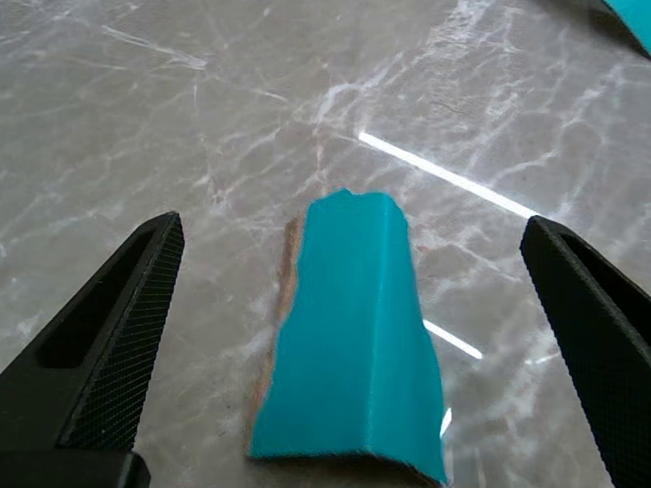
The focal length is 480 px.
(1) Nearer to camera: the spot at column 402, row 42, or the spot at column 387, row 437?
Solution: The spot at column 387, row 437 is in front.
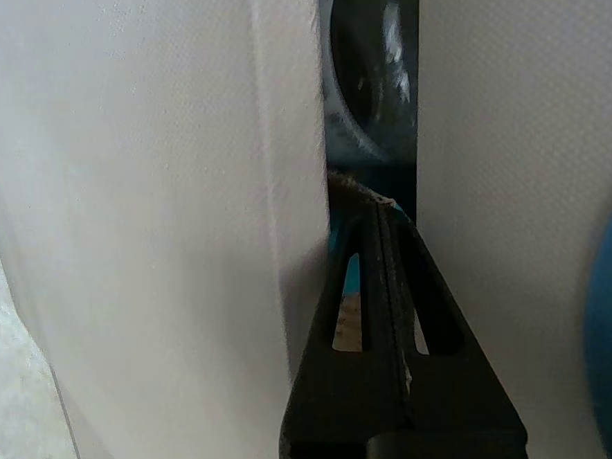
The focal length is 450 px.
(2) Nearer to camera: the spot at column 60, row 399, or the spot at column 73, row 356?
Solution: The spot at column 73, row 356 is in front.
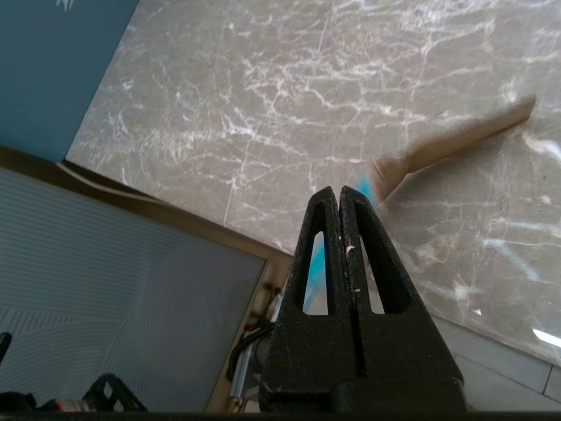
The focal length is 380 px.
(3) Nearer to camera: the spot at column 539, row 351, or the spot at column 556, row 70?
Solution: The spot at column 539, row 351 is in front.
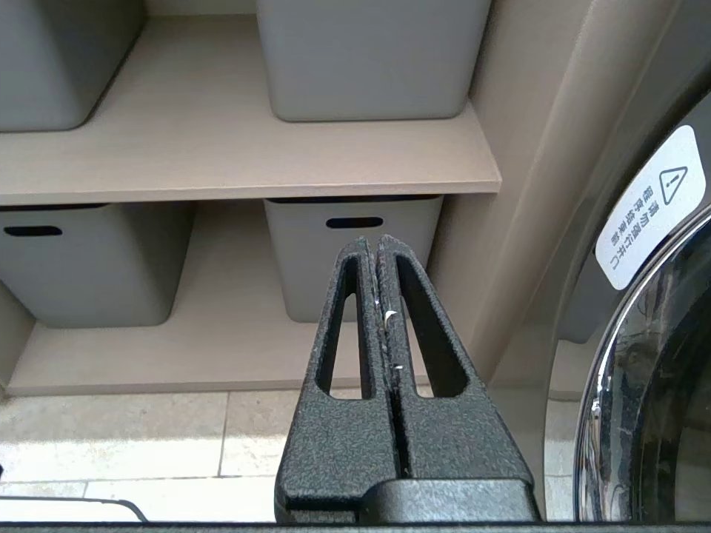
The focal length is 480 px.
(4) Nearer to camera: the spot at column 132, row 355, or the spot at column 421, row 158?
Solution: The spot at column 421, row 158 is in front.
